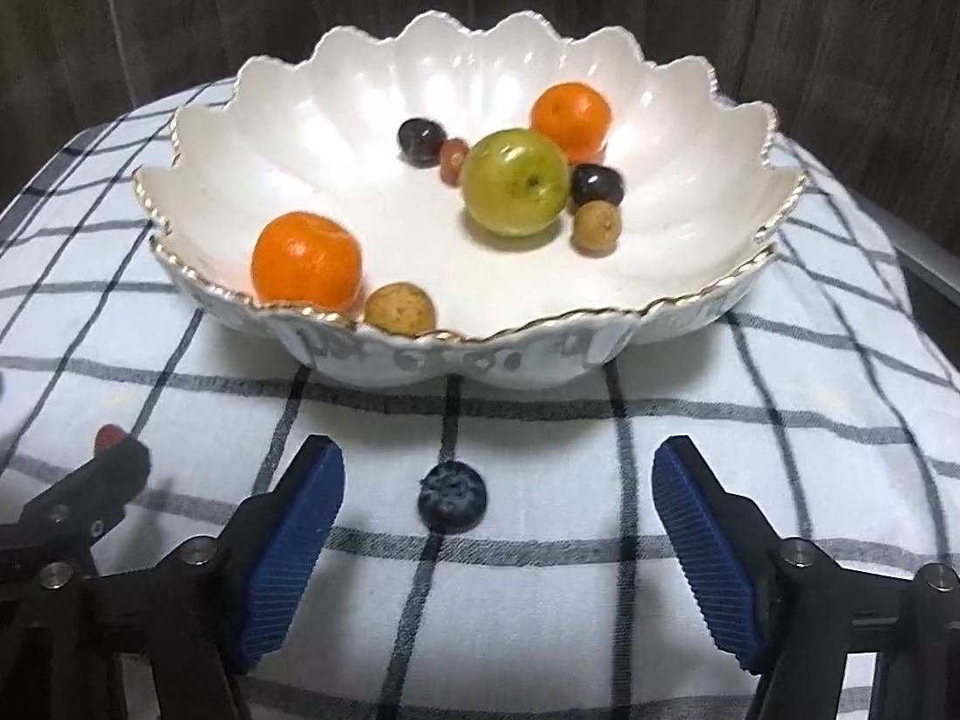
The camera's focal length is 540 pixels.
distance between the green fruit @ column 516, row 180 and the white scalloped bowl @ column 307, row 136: 14.4 centimetres
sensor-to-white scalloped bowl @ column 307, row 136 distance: 28.9 centimetres
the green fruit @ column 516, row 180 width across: 4.7 centimetres
